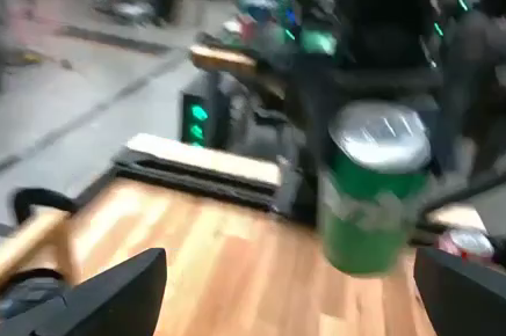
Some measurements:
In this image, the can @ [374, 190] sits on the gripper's right.
